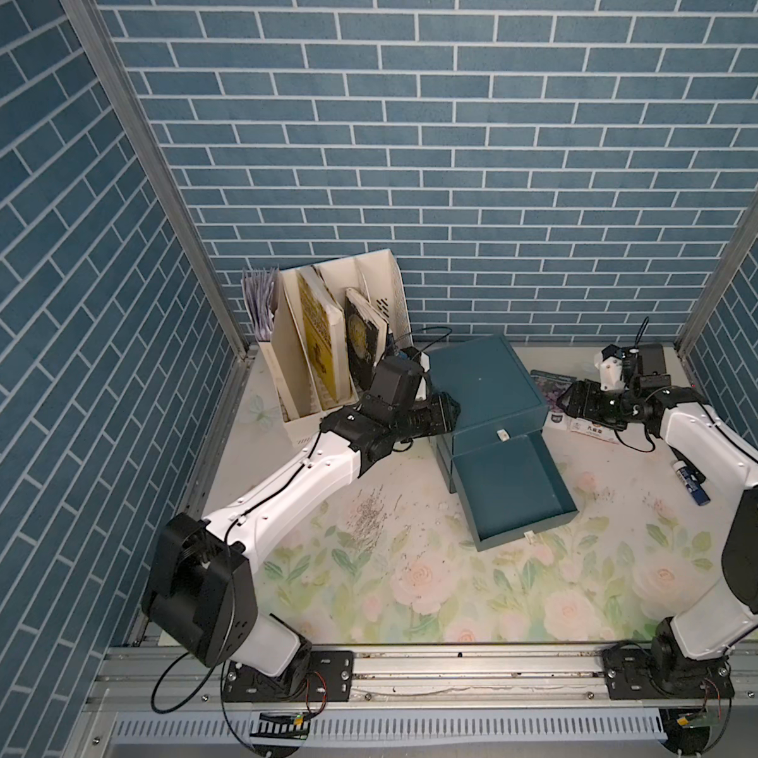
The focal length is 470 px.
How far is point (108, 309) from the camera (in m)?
0.779
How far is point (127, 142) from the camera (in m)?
0.835
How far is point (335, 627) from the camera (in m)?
0.805
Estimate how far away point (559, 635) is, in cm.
79.6
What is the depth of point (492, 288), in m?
1.138
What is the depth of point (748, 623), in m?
0.538
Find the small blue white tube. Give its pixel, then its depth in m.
(692, 484), 0.964 m
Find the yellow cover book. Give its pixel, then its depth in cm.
(328, 340), 95.7 cm
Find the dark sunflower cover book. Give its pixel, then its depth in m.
(366, 328), 1.003 m
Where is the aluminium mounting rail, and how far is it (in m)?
(486, 678), 0.768 m
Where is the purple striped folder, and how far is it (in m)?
(260, 285), 0.925 m
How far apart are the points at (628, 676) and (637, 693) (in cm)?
2.4
